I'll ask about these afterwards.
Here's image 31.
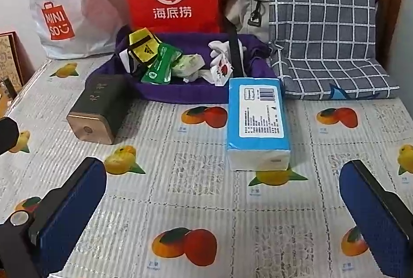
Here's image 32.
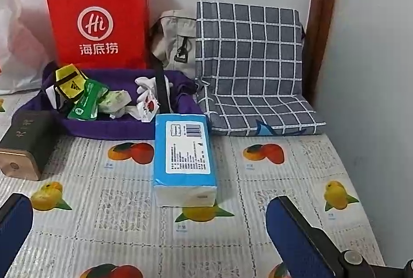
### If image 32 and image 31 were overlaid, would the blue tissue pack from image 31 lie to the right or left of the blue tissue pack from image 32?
right

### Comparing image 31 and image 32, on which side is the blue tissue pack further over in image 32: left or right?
left

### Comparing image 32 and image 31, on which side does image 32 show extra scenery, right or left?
right

